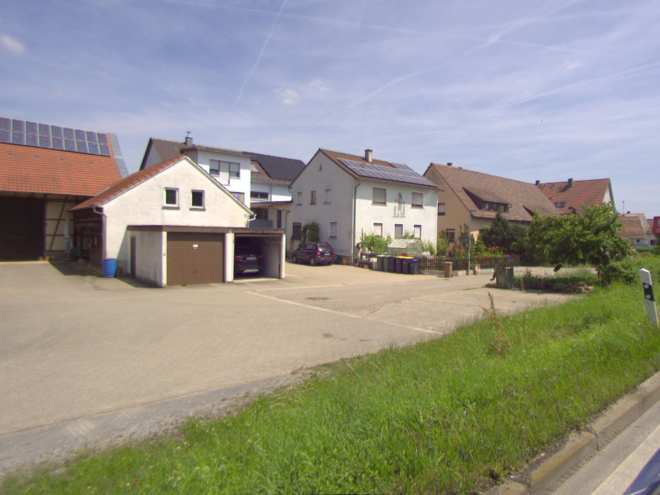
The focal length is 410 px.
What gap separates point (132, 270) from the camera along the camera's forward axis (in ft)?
68.7

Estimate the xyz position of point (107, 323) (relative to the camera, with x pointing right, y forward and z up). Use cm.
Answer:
(-519, 983, -171)

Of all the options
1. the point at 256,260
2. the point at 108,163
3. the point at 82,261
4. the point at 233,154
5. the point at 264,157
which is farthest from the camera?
the point at 264,157

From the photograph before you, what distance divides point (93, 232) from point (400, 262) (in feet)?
60.1

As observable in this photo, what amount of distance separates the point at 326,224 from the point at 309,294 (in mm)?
18463

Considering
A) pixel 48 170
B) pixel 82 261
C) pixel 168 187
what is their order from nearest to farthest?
pixel 168 187 < pixel 82 261 < pixel 48 170

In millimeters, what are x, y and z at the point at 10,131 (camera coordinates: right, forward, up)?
(-24088, 31900, 8456)

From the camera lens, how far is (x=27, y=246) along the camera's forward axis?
29320mm

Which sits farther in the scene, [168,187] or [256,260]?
[168,187]

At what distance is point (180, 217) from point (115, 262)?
4.07m

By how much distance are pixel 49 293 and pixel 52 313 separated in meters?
5.03

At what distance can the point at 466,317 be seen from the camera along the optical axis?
35.7ft

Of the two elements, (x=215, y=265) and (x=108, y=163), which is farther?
(x=108, y=163)

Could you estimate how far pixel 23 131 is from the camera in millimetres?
32307

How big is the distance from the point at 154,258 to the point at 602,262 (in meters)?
19.1

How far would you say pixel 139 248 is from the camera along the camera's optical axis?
65.3 ft

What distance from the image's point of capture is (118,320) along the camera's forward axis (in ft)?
34.0

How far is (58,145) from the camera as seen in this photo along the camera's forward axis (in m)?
32.9

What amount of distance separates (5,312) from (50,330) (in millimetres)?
3511

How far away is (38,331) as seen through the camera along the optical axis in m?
8.92

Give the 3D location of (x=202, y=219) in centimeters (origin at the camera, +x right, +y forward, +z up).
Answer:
(-744, 2435, 159)

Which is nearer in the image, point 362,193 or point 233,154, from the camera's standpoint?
point 362,193

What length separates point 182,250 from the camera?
58.7 feet
